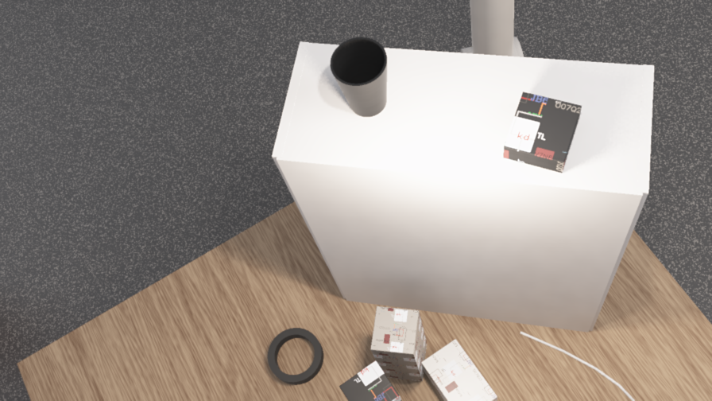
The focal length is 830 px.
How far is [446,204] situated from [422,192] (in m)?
0.042

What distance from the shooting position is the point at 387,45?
260.9cm

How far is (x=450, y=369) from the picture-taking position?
1.447 m

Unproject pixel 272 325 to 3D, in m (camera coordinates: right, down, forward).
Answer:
(-0.160, 0.241, 1.598)

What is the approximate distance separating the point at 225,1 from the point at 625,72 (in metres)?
1.964

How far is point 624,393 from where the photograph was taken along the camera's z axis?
1.450 m

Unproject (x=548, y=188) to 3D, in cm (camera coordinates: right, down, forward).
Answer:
(23.3, -1.5, 100.3)

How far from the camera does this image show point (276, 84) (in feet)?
8.557

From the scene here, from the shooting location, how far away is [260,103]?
2589 mm

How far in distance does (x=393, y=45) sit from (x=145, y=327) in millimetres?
1330

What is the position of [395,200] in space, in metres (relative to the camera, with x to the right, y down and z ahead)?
(0.053, -0.001, 1.118)

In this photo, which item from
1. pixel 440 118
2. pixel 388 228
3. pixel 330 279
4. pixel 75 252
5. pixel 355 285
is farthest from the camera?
pixel 75 252

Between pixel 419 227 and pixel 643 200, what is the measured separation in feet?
1.064

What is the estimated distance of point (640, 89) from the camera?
103.4 cm

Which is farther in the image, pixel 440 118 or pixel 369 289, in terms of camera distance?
pixel 369 289

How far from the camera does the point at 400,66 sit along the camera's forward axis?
1099 millimetres

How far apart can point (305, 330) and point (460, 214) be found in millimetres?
545

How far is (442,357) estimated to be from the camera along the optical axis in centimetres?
145.8

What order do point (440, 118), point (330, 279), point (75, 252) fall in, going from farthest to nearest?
point (75, 252) > point (330, 279) > point (440, 118)

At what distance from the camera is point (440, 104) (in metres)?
1.066

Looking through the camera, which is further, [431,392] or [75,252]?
[75,252]

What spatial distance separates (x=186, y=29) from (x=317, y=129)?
5.956ft
